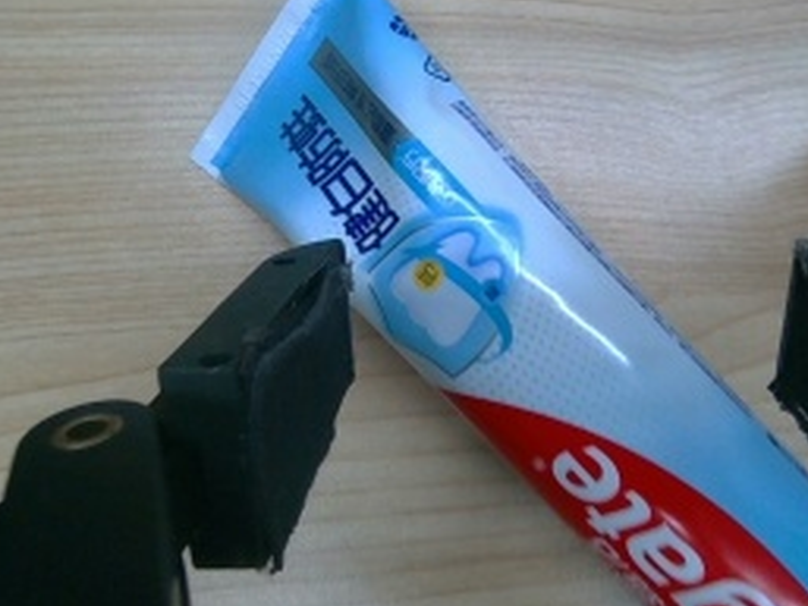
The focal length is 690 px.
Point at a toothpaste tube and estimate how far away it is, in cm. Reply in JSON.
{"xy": [347, 142], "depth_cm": 13.6}
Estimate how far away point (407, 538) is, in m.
0.14
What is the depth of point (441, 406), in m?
0.15
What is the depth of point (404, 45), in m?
0.14
